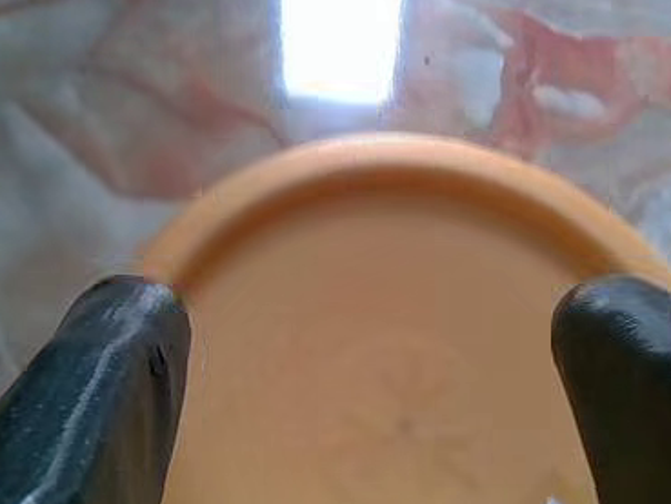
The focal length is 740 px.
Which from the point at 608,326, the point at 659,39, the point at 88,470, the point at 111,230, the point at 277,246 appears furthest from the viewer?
the point at 659,39

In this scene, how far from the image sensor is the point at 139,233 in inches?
8.64

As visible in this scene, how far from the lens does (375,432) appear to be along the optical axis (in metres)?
0.158

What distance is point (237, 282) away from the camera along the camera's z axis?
0.536 ft

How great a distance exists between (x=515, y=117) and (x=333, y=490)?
147 millimetres

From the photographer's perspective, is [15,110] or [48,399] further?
[15,110]

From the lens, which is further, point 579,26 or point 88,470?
point 579,26

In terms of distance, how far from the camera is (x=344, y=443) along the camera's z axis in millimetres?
156

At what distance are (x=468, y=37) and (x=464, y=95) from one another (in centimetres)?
2.7

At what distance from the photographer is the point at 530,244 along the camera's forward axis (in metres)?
0.174

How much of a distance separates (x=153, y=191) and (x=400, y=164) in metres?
0.089

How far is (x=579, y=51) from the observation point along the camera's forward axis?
0.860 ft

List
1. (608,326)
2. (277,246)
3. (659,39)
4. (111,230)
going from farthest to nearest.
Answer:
(659,39) > (111,230) > (277,246) > (608,326)

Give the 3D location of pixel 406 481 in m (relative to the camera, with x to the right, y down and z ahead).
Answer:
(0.015, 0.048, 0.153)

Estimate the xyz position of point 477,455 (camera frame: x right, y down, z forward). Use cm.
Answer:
(3.0, 4.4, 15.7)

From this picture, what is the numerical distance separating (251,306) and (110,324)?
8.1 centimetres

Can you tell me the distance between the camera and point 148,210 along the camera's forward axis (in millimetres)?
224

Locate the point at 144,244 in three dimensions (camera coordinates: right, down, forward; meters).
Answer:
(-0.056, -0.002, 0.218)

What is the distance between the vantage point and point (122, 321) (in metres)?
0.084

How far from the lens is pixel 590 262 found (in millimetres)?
171

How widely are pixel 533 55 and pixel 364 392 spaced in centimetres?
15.3

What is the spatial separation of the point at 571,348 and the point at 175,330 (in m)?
0.053
